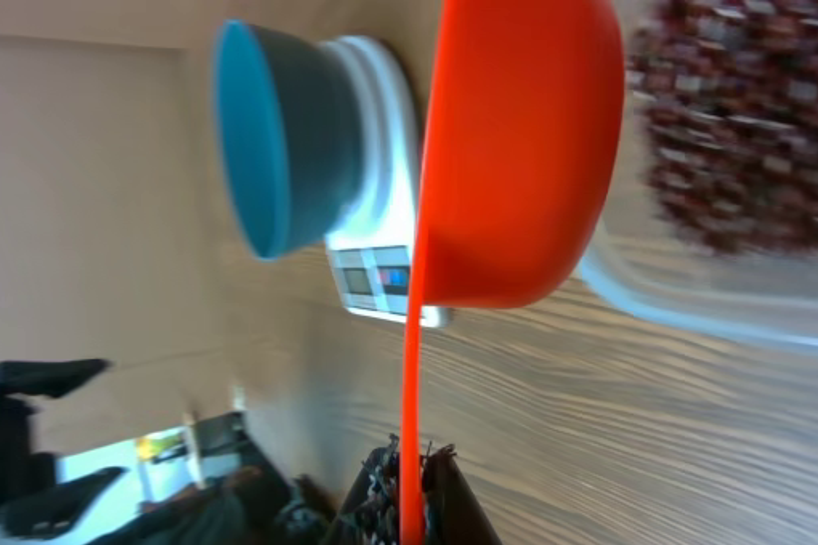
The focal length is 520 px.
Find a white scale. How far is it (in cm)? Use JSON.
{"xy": [369, 242], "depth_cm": 41.7}
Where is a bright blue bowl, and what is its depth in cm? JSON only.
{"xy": [284, 98], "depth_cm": 30.5}
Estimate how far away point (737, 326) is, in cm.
13.2
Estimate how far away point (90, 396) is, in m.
0.966
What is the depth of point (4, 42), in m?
0.864
